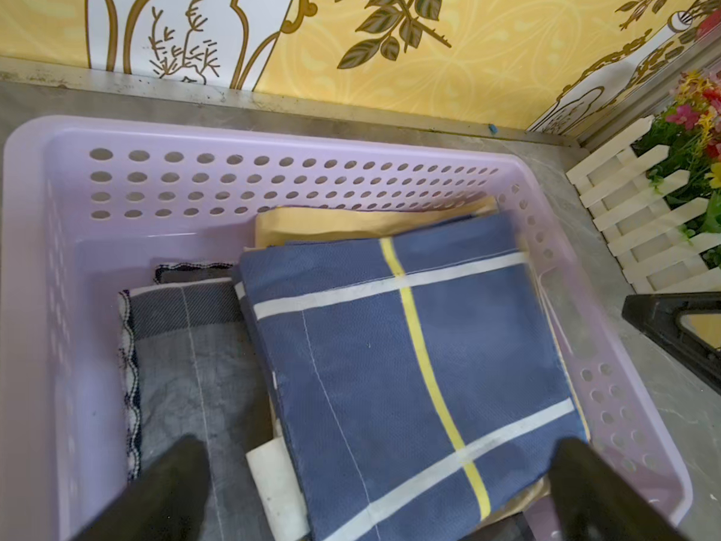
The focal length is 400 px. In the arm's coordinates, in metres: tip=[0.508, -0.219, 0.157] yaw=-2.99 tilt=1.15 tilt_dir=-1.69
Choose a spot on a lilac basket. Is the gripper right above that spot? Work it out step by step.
Lilac basket: pixel (125, 196)
Going straight down, the gripper lands at: (232, 494)
Offset right in the picture ≈ -0.083 m
Offset up in the picture ≈ 0.119 m
Picture right, in the arm's axes = (cos(yaw), sin(yaw)) = (cos(-2.99), sin(-2.99)) = (-0.989, -0.151)
Picture up, in the arm's axes = (-sin(yaw), cos(yaw)) = (0.151, -0.989)
Move = offset right × picture right + offset up × picture up = -0.083 × (-0.989, -0.151) + 0.119 × (0.151, -0.989) = (0.100, -0.105) m
Goal = tip + move = (0.508, -0.219) + (0.100, -0.105) = (0.608, -0.324) m
Length of the move = √(0.100² + (-0.105)²) = 0.145 m
Lined up (within 0.02 m)? 0.145 ≥ 0.02, so no
